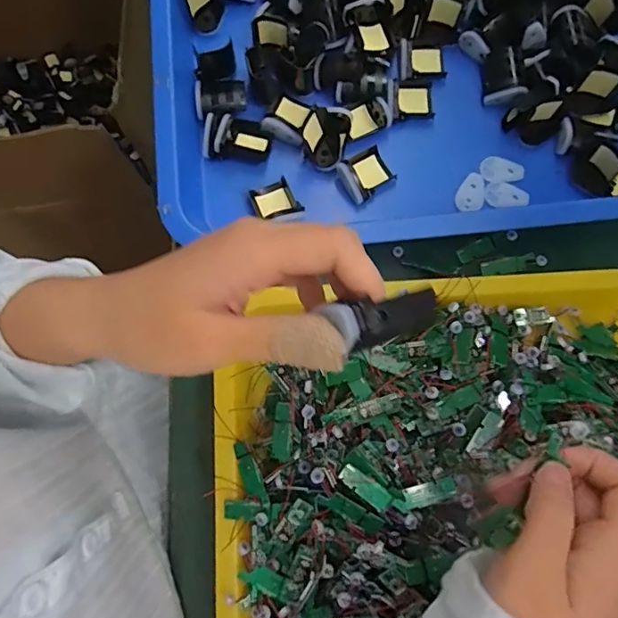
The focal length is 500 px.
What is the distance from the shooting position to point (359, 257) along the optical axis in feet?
0.608

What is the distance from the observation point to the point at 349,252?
184 mm

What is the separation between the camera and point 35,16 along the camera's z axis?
102.1 cm

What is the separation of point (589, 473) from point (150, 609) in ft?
0.751

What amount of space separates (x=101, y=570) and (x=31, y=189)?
488 millimetres

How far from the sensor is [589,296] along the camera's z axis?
378 mm

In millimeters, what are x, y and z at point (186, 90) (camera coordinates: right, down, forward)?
(-101, -182, 408)

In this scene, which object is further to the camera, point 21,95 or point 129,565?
point 21,95

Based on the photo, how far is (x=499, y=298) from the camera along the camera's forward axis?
0.373 m

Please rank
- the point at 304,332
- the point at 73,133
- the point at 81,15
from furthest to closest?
the point at 81,15 → the point at 73,133 → the point at 304,332

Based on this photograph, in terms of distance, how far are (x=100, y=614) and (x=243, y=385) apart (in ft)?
0.508

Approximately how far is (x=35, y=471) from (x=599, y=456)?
0.261 metres

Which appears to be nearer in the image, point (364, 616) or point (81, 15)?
point (364, 616)

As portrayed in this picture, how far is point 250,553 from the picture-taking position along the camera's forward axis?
1.093 ft

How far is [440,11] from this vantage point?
16.65 inches

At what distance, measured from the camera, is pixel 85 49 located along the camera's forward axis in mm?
1118

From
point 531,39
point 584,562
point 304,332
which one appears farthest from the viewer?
point 531,39

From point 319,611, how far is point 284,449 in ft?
0.339

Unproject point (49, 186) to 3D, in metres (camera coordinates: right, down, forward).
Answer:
(-0.308, -0.146, 0.593)

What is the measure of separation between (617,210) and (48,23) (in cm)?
116.6

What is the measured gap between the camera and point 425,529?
0.322 meters

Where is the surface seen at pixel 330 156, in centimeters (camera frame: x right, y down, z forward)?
(1.8, -12.6, 40.7)
